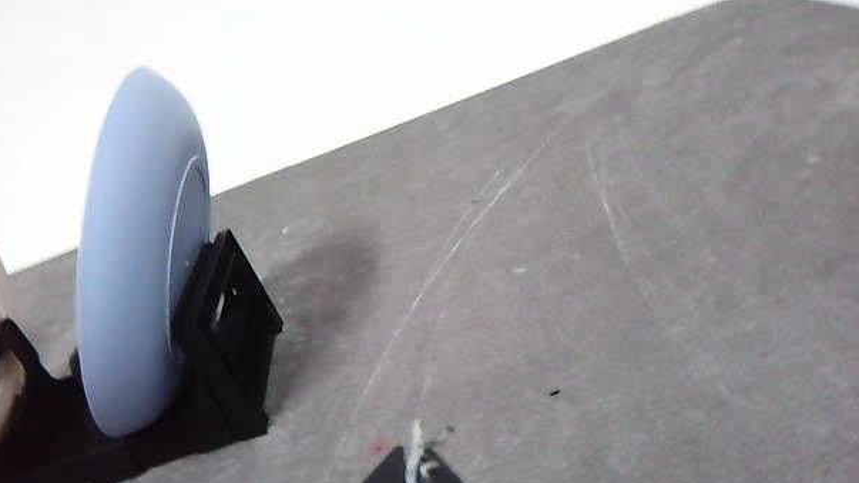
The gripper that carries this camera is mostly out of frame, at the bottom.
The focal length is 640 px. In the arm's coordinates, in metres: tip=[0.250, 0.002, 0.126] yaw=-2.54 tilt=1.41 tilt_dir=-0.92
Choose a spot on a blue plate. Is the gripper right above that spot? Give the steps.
Blue plate: pixel (133, 254)
Going straight down, the gripper lands: below the picture
Gap right in the picture: about -0.120 m
Gap up in the picture: about 0.154 m
Picture right, in the arm's axes = (cos(yaw), sin(yaw)) = (cos(-2.54), sin(-2.54)) = (-0.824, -0.566)
Picture up, in the arm's axes = (-sin(yaw), cos(yaw)) = (0.566, -0.824)
Move = gap right * picture right + gap up * picture up = -0.120 * (-0.824, -0.566) + 0.154 * (0.566, -0.824) = (0.186, -0.059) m
New position = tip + move = (0.250, 0.002) + (0.186, -0.059) = (0.436, -0.057) m
Distance to move = sqrt(0.186^2 + (-0.059)^2) = 0.195 m
Lined up (within 0.02 m)? 0.195 >= 0.02, so no
